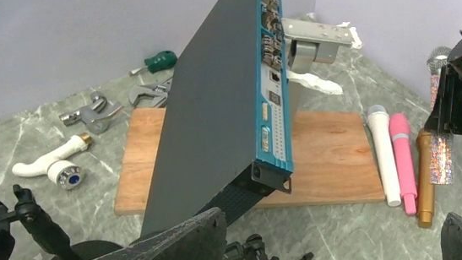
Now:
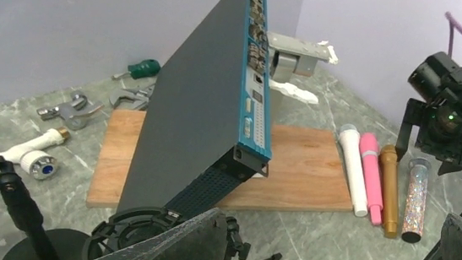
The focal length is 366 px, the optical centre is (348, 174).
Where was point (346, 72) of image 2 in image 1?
[372, 46]
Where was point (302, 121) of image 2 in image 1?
[327, 104]
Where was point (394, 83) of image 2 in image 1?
[423, 55]
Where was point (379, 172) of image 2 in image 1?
[412, 157]
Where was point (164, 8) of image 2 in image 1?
out of view
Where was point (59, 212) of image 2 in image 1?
[90, 222]
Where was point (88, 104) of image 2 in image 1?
[108, 105]
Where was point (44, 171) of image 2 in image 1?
[71, 181]
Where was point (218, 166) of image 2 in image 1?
[237, 184]
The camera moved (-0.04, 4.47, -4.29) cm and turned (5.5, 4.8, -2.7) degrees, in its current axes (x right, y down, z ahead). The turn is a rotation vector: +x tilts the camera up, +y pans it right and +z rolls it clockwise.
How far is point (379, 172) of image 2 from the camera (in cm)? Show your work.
Match in image 1: (412, 157)
Lens distortion: small
Without the rotation = (412, 157) rotated by (-5.5, -4.8, 2.7) degrees = (381, 194)
Shift in y = 194 - 172 = 22 px
Pixels from centre = 194 - 174 = 20 px
Depth = (focal length * move down - pixels from centre * move ahead) / shift = (366 * 4.47 - 20 * (-4.29)) / 22 = (1636.02 - (-85.8)) / 22 = 1721.82 / 22 = 78.3 cm
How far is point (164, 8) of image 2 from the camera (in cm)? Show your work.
Match in image 1: out of view, so can't triangulate
Depth ≈ 73.6 cm
